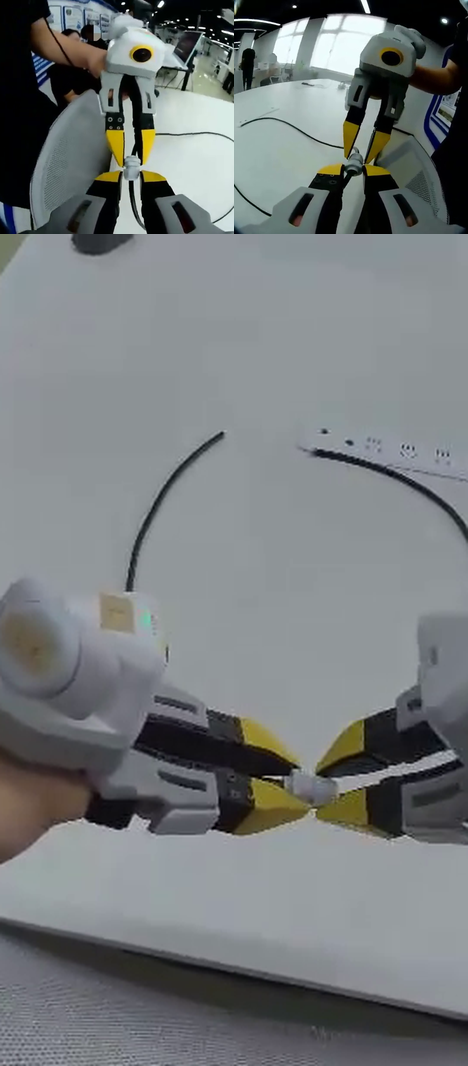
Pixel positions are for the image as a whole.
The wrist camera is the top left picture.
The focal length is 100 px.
point (133,78) depth value (centimeters) = 15
point (164,93) depth value (centimeters) = 49
point (51,67) depth value (centimeters) = 60
point (101,156) depth value (centimeters) = 31
point (87,152) depth value (centimeters) = 28
point (204,104) depth value (centimeters) = 41
camera depth of point (159,135) (centimeters) = 33
point (133,78) distance from point (164,93) (centimeters) = 42
